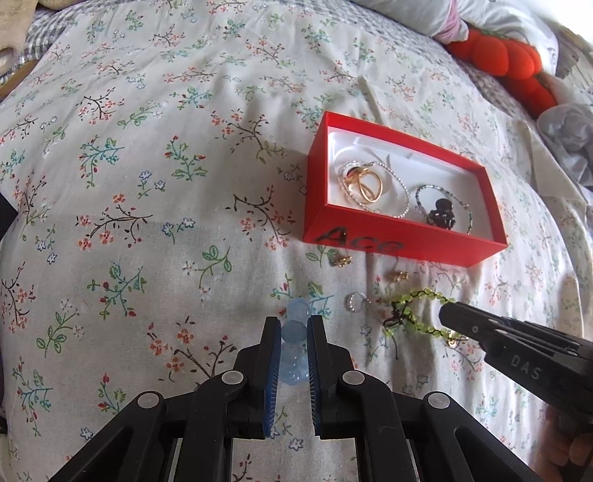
What distance separates the surface at [203, 337] from the surface at [336, 122]? Use inches. Just the number. 7.6
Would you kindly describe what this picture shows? A black gripper is over a floral cloth with translucent pale blue round pieces between its fingers, near an open red box holding jewelry, with more small trinkets lying beside it.
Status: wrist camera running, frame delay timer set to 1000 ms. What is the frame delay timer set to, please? 1000 ms
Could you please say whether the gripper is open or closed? Nearly closed, with a small gap
depth of the surface at [203, 337]
Use inches. Just the number. 6.4
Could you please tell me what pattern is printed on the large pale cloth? Small flowers and leafy sprigs
